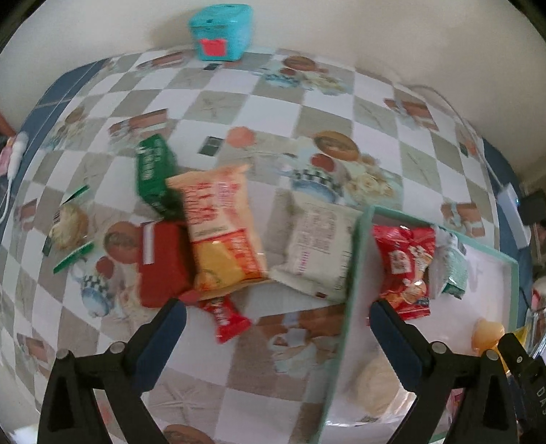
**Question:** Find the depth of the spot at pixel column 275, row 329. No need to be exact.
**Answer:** About 6 in

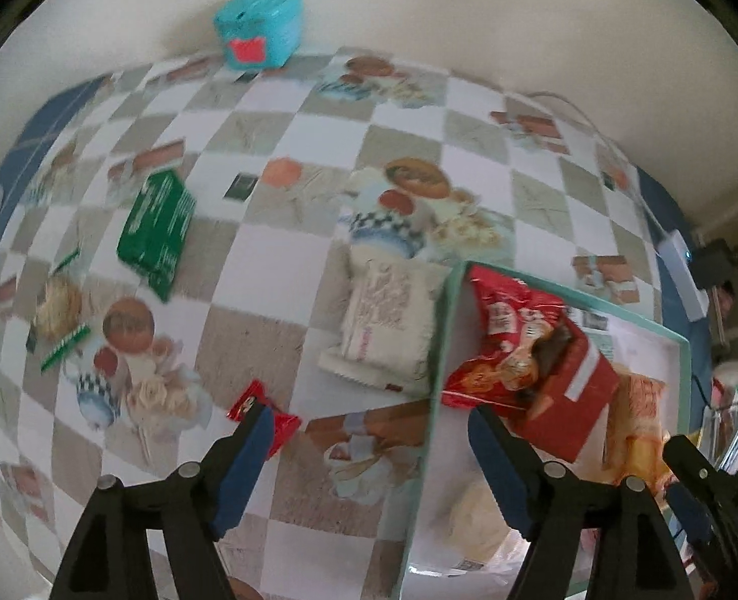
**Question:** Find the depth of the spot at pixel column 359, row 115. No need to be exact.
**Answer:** About 10 in

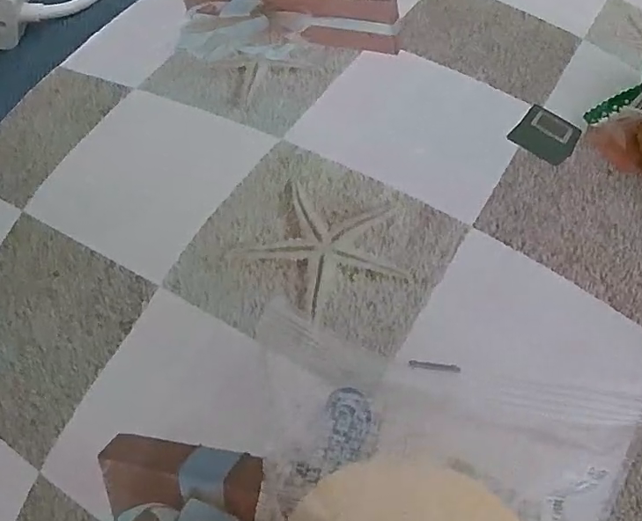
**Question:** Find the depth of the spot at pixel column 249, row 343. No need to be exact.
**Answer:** About 5 in

